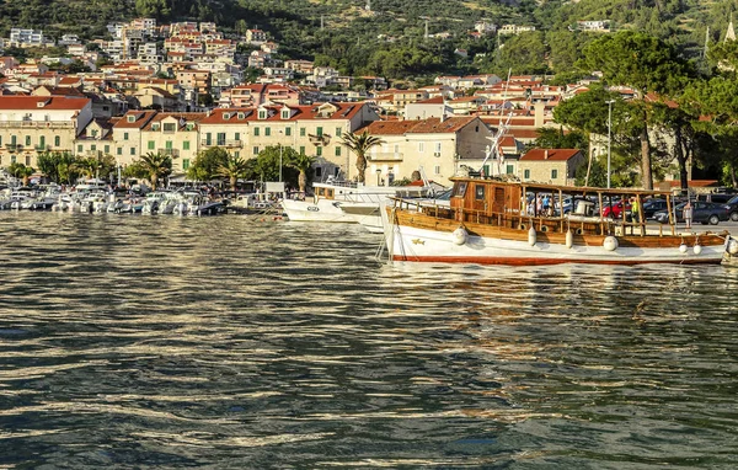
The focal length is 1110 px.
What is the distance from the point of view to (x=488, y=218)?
36.7m

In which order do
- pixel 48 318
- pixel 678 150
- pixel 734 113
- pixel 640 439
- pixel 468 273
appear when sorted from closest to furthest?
1. pixel 640 439
2. pixel 48 318
3. pixel 468 273
4. pixel 734 113
5. pixel 678 150

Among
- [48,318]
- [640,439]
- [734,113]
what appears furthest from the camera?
[734,113]

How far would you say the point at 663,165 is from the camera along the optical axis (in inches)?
3066

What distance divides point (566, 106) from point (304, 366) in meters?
57.3

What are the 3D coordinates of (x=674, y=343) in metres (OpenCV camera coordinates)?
(5.33, 1.90, 19.42)

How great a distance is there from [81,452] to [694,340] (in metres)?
11.9

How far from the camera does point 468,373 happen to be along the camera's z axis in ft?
53.8

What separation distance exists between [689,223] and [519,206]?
13.8 metres

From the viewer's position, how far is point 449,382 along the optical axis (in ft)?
51.7

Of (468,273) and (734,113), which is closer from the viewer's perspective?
(468,273)

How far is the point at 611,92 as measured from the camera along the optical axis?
228ft

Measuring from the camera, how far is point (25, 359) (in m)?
17.0

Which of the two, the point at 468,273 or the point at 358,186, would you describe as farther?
the point at 358,186

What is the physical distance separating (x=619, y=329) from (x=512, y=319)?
219 cm

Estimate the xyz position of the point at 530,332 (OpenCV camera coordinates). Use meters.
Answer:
(2.97, 1.80, 20.45)

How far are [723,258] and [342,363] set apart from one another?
2573 centimetres

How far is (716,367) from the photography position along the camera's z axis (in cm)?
1717

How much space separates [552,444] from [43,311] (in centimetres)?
1328

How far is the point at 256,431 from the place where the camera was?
12938 mm

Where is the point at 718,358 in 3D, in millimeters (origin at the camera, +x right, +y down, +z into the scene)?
(5639, 1992, 17938)

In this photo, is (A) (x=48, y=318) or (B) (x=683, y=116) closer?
(A) (x=48, y=318)

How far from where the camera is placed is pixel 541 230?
1433 inches
